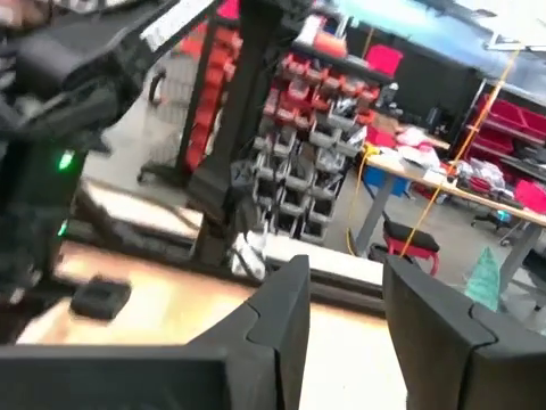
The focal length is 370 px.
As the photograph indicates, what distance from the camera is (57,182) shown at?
0.293m

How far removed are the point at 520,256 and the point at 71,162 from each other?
9.909 ft

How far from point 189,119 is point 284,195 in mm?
821

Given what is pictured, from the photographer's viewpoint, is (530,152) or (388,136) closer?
(388,136)

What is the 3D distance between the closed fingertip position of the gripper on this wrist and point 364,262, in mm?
639

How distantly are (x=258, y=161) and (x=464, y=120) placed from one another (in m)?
3.298

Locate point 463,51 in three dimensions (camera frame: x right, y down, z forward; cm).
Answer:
(239.7, -192.8, 437.2)

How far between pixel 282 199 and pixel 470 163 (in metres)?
1.289

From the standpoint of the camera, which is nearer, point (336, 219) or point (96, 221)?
point (96, 221)

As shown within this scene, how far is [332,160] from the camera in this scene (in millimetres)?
2075

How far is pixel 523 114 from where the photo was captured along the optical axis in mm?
4098

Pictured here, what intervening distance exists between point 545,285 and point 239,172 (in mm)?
2858

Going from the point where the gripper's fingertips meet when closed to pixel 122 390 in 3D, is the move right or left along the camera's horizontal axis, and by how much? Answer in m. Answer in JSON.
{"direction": "left", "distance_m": 0.036}

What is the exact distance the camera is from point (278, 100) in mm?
2053

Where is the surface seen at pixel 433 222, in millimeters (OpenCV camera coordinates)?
(1718, 187, 3749)

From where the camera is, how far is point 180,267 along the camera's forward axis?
54.0 centimetres

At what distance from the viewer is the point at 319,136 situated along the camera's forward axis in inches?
79.56

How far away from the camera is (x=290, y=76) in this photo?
6.529ft

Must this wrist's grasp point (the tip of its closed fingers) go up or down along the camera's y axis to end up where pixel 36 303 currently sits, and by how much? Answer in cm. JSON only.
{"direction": "down", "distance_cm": 5.9}

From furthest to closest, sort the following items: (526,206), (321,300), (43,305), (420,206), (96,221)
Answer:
(420,206), (526,206), (321,300), (96,221), (43,305)

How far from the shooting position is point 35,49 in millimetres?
275

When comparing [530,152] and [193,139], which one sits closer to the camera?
[193,139]

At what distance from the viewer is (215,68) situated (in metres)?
2.237

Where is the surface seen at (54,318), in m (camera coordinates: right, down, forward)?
(-0.231, 0.120, 0.410)

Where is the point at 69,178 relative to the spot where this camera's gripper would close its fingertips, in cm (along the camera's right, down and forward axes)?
(-17.9, -4.0, 19.4)

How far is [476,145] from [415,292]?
490.3cm

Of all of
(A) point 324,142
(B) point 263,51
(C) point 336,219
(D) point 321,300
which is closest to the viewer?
(B) point 263,51
